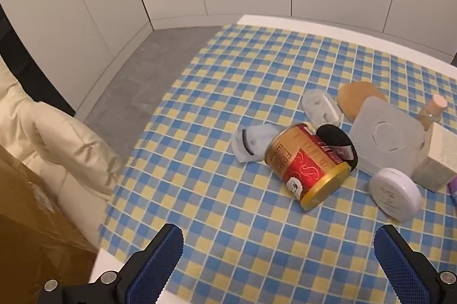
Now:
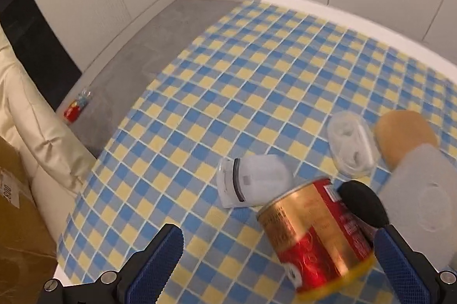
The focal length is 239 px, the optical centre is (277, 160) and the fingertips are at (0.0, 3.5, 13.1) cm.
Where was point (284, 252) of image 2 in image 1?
[286, 171]
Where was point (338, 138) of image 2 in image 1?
[310, 107]
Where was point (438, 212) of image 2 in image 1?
[391, 139]
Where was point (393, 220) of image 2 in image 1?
[358, 147]
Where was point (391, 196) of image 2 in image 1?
[352, 133]
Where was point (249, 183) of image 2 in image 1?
[255, 143]
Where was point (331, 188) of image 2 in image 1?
[309, 130]
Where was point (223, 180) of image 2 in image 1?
[236, 144]
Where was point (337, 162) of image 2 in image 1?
[313, 123]
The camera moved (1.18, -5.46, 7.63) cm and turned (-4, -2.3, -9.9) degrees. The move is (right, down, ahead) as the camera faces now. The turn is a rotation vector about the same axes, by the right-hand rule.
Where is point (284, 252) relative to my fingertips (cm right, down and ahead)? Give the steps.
In image 1: (286, 171)
Lens distortion: small
Corrected for the turn = (286, 171) rotated by (4, 2.3, 9.9) degrees = (295, 157)
Shift in y = 157 - 252 = -95 px
Pixels from centre = 157 - 160 = -3 px
Depth = (focal length * move down - pixels from centre * move ahead) / shift = (239 * (-5.46) - (-3) * 7.63) / (-95) = (-1304.94 - (-22.89)) / (-95) = -1282.05 / (-95) = 13.5 cm
Right of the camera ~ 0.4 cm
Down from the camera ~ 5.5 cm
From the fingertips = (right, down, depth) - fingertips = (0.4, 5.5, 13.5) - (0.0, 3.5, 13.1) = (0.4, 2.0, 0.4) cm
If I closed now, would that point be between the fingertips? no
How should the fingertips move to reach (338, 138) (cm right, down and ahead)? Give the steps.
In image 1: (310, 107)
Lens distortion: small
Corrected for the turn = (310, 107) rotated by (4, 2.3, 9.9) degrees = (331, 96)
Shift in y = 96 - 138 = -42 px
Pixels from centre = 96 - 160 = -64 px
Depth = (focal length * move down - pixels from centre * move ahead) / shift = (239 * (-5.46) - (-64) * 7.63) / (-42) = (-1304.94 - (-488.32)) / (-42) = -816.62 / (-42) = 19.4 cm
Right of the camera = (x - centre x) * depth / focal length = (338 - 277) * 19.4 / 239 = 5.0 cm
Down from the camera = (y - centre y) * depth / focal length = (138 - 160) * 19.4 / 239 = -1.8 cm
From the fingertips = (right, down, depth) - fingertips = (5.0, -1.8, 19.4) - (0.0, 3.5, 13.1) = (5.0, -5.3, 6.3) cm
If I closed now, would that point be between the fingertips? no
